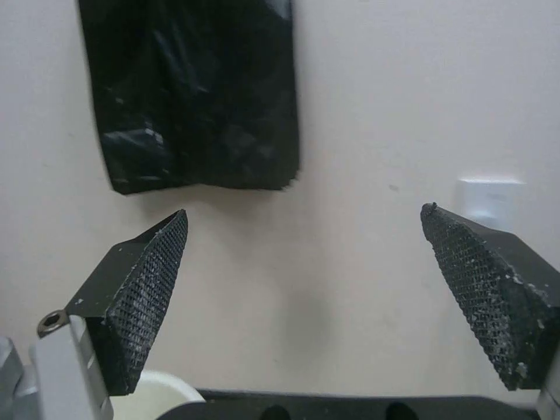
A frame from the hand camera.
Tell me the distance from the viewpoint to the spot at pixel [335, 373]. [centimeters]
56.1 cm, roughly.
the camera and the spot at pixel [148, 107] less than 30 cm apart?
nope
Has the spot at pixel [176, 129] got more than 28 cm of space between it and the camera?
yep
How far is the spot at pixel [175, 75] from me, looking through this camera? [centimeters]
Looks like 40.8 cm.
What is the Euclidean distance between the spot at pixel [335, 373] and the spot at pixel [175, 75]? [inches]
Estimated: 19.5 in.
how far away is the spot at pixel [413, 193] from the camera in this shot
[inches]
The camera is 18.2 in from the spot at pixel [413, 193].
